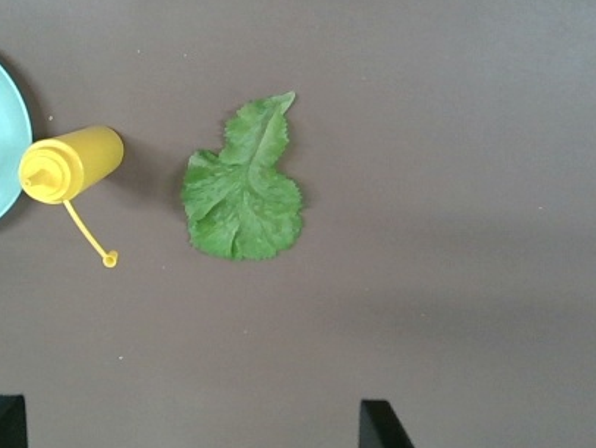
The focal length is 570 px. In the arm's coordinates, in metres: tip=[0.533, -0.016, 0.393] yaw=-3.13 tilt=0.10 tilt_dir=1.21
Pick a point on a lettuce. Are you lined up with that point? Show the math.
Lettuce: at (244, 188)
Spot straight below the gripper: (234, 183)
Gap right in the image ≈ 0.009 m
Gap up in the image ≈ -0.005 m
Image right, in the arm's axes = (cos(yaw), sin(yaw)) = (cos(-3.13), sin(-3.13)) = (-1.000, -0.012)
Image up, in the arm's axes = (-sin(yaw), cos(yaw)) = (0.012, -1.000)
Move = gap right × image right + gap up × image up = 0.009 × (-1.000, -0.012) + (-0.005) × (0.012, -1.000) = (-0.009, 0.005) m
New position = tip + move = (0.533, -0.016) + (-0.009, 0.005) = (0.524, -0.011) m
Length of the move = √((-0.009)² + 0.005²) = 0.010 m
Lined up (within 0.02 m)? 0.010 < 0.02, so yes
